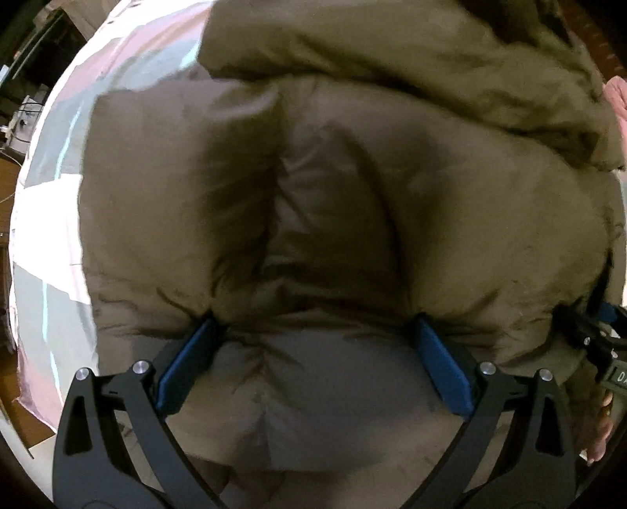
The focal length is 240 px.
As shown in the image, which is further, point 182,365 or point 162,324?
point 162,324

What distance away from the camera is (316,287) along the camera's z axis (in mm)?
97

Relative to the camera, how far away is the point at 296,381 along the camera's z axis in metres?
0.091

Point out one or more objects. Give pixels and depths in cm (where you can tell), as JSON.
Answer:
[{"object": "puffy olive jacket", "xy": [353, 219], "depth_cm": 8.8}, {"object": "pastel sheet", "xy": [51, 219]}]

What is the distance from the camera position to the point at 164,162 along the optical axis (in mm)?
74

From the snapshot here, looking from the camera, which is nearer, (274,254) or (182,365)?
(182,365)

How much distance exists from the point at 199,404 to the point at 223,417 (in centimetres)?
1.3

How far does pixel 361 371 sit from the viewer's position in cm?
9.2

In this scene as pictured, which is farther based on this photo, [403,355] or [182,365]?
[403,355]

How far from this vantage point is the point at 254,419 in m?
0.088

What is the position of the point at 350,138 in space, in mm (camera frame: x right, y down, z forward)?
(14, -40, 81)

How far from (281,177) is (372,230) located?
1.61 inches

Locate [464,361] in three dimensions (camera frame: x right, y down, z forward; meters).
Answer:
(0.056, 0.042, 0.070)

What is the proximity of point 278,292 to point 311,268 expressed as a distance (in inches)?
0.69

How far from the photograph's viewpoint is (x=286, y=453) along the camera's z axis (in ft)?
0.259

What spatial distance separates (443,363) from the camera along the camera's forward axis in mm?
76

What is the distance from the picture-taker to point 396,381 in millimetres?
89

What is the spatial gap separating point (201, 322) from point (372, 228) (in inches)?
3.31
